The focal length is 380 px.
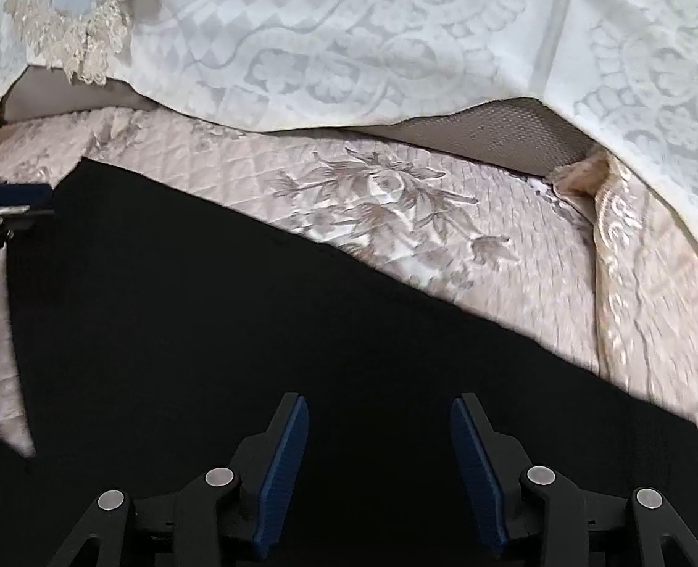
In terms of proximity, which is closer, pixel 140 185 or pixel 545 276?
pixel 545 276

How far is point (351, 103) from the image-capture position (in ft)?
0.919

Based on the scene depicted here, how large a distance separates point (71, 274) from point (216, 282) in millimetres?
121

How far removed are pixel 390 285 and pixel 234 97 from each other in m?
0.256

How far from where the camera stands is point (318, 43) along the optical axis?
259 mm

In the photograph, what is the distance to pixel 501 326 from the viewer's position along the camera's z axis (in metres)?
0.171

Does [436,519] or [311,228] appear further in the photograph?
[311,228]

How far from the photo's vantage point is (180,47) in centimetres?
31.5

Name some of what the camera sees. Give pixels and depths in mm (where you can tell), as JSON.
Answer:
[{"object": "white lace throw", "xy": [441, 17]}, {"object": "pants", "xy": [317, 387], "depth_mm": 151}]

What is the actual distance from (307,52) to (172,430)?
0.283m

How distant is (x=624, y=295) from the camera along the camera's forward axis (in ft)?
0.592

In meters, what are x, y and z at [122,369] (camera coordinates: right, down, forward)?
(-0.113, 0.040, 0.160)

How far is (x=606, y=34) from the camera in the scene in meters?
0.168

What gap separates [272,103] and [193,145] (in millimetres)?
86

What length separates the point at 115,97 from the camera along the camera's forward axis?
422mm

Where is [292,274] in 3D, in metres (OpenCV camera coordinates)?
(-0.029, -0.004, 0.189)

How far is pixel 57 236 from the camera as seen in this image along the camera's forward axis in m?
0.237

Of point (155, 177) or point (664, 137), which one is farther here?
point (155, 177)
